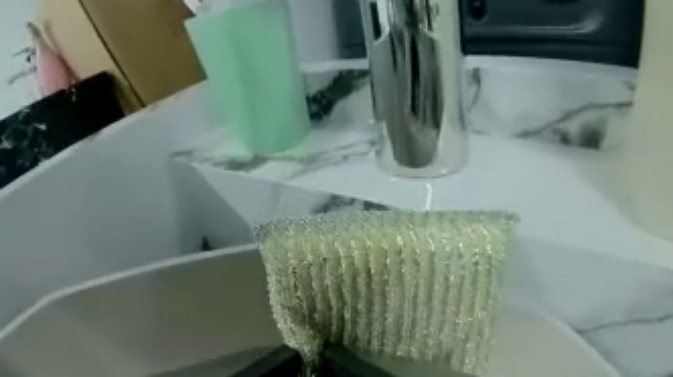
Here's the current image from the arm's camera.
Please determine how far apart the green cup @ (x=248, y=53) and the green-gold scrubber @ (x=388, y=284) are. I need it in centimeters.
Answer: It comes to 14.8 cm.
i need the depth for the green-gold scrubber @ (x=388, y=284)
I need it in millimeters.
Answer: I'd say 106 mm.
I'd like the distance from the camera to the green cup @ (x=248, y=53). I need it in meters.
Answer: 0.170 m or so.
